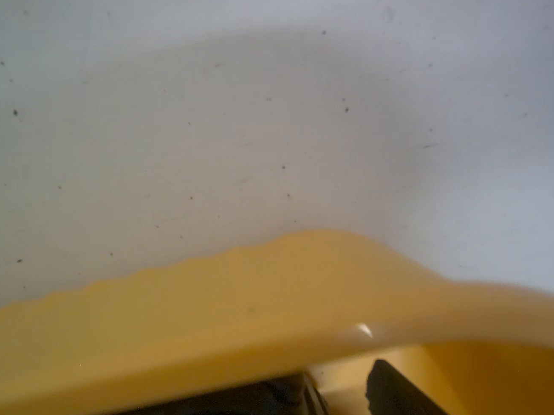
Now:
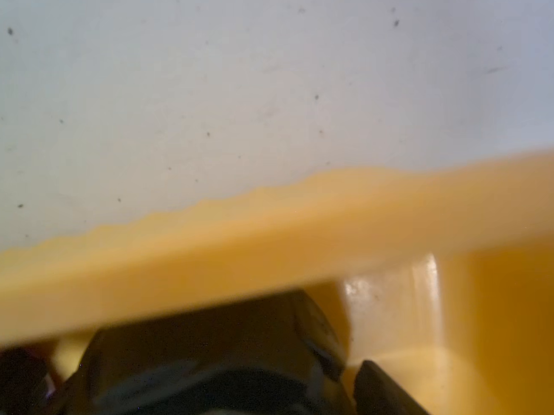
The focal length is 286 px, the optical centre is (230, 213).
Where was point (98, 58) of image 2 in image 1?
[93, 135]
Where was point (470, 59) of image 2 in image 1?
[407, 138]
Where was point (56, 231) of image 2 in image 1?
[52, 283]
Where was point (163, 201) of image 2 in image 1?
[151, 255]
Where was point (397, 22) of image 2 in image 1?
[346, 109]
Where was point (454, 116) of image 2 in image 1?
[398, 183]
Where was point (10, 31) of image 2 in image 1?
[15, 112]
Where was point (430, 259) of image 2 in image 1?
moved
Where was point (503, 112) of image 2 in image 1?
[436, 179]
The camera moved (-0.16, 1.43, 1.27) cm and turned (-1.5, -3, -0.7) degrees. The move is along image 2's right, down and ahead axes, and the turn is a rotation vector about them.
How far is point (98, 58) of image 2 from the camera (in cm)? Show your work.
Match in image 1: (93, 135)
Lens distortion: small, but non-square pixels can throw off triangulation
Depth ~ 8.0 cm
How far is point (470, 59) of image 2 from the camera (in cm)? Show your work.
Match in image 1: (407, 138)
Lens distortion: small, but non-square pixels can throw off triangulation
Depth ~ 7.7 cm
